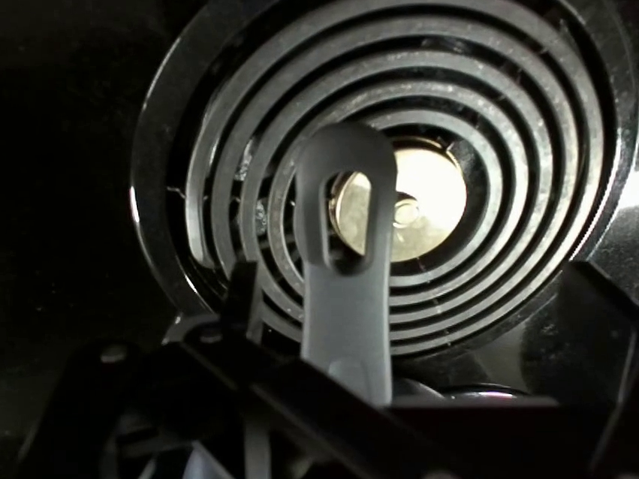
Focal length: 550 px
Q1. What distance separates pixel <430, 28> from the camera, in cm?
A1. Around 20.8 cm.

Q2. What distance separates pixel <490, 81> from the camera, in cm?
A2. Around 22.4 cm.

Q3. What distance separates pixel <224, 185> from the camera, in cm?
A3. Around 23.2 cm.

Q4. What distance separates pixel <166, 54> from the camera, in cm?
A4. Around 20.7 cm.

Q5. What distance separates pixel <270, 241> from the camera, in cm?
A5. Around 25.1 cm.

Q6. What distance separates pixel <152, 44> from the camera, in cm?
A6. Around 20.5 cm.

